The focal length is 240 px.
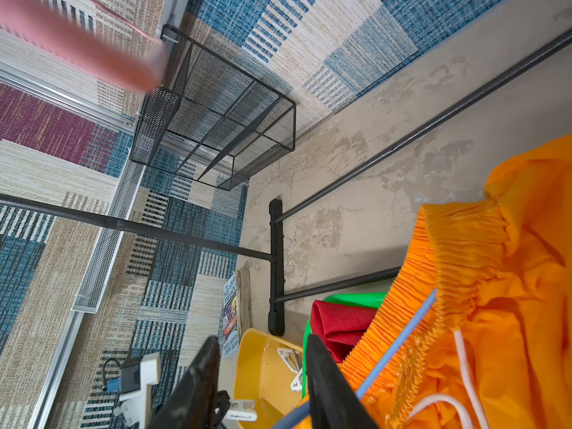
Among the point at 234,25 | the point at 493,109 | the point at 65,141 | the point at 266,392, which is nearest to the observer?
the point at 493,109

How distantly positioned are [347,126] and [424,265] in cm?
40.4

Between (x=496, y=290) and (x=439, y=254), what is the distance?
54 mm

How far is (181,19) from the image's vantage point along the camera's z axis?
0.394 meters

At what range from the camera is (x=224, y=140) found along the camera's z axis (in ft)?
2.403

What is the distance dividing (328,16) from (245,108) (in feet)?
0.883

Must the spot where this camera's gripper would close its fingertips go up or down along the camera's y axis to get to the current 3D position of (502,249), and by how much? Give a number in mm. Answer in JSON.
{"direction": "up", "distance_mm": 28}

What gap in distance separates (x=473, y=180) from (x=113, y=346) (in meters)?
0.837

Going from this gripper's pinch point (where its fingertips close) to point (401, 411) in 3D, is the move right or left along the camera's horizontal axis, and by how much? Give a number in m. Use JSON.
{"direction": "right", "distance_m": 0.096}

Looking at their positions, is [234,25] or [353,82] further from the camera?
[353,82]

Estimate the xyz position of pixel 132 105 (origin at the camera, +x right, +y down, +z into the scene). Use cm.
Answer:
(-43.7, -28.8, 63.7)

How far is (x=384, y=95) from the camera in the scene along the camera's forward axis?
0.481m

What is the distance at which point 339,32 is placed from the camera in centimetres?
44.4

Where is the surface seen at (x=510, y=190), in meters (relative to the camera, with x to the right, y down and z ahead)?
(0.157, -0.016, 0.187)

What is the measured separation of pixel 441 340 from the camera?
0.196 metres

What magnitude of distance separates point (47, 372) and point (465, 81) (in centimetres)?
97.7

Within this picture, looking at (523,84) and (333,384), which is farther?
(523,84)

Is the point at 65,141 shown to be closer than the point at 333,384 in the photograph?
No

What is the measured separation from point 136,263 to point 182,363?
12.37 inches

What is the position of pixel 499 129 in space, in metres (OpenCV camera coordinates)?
(0.261, -0.098, 0.325)

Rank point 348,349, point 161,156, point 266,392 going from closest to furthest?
point 348,349
point 266,392
point 161,156

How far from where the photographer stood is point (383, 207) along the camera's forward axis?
1.385ft

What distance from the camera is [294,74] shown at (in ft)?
1.737

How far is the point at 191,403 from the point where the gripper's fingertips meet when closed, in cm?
3.8

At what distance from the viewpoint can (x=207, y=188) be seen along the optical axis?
0.849 metres

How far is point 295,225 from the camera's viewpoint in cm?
59.4

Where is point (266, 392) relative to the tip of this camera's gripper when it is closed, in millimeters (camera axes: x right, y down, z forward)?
(-36, 304, 421)
